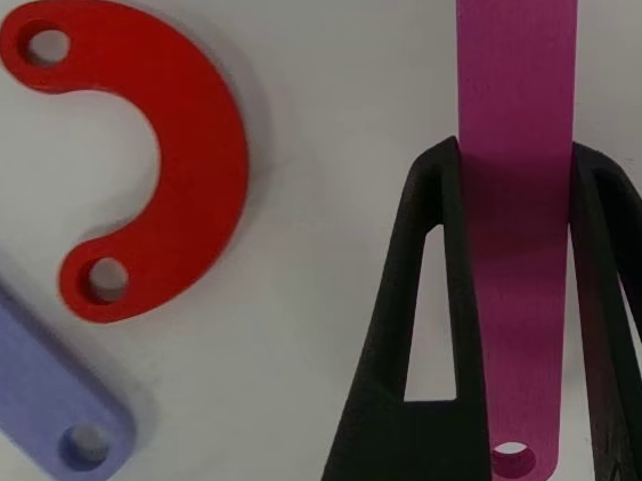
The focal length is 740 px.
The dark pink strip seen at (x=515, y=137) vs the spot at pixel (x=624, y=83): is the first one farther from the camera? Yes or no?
No.

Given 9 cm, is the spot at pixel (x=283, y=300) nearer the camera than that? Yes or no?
No.

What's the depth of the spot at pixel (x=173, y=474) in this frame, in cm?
In camera coordinates, the spot at pixel (x=173, y=474) has a depth of 17.3 cm.

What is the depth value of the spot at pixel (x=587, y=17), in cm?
The spot at pixel (x=587, y=17) lies at roughly 16.3 cm from the camera.

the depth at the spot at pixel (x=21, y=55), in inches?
Along the camera's viewing axis, the spot at pixel (x=21, y=55) is 6.5 in out.

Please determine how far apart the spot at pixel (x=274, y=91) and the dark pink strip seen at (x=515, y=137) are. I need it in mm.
From the spot at pixel (x=274, y=91) to the dark pink strip seen at (x=515, y=137) it is 72 mm.

